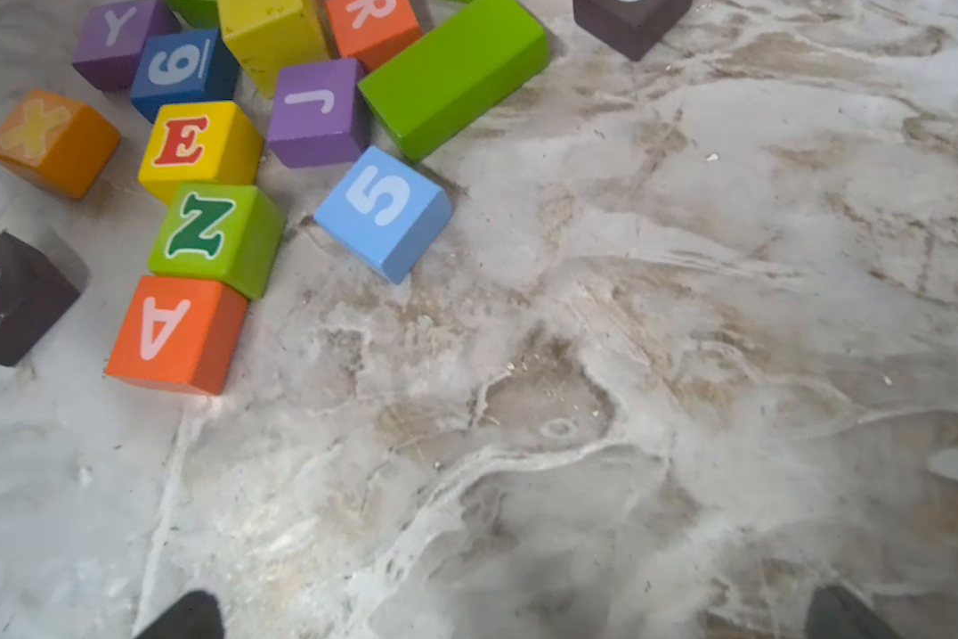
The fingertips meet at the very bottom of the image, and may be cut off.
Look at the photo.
what correction lines the end effector up with the yellow cube seen at (x=205, y=140)? horizontal and vertical
A rough figure will do. Use a full sentence.
The move is 10 centimeters to the left and 4 centimeters up.
Check whether the end effector's approach axis comes within 4 centimeters of the plain green block seen at (x=460, y=69). Write 1 for yes and 0 for no.
0
What forward advance puts the fingertips level with the yellow cube seen at (x=205, y=140)? A rough figure will do. Tell me briefly.
I'd say 13 centimeters.
how much further does the gripper need to advance to be level with the plain green block seen at (x=460, y=69)
A rough figure will do. Tell me briefly.
The plain green block seen at (x=460, y=69) is 14 centimeters ahead.
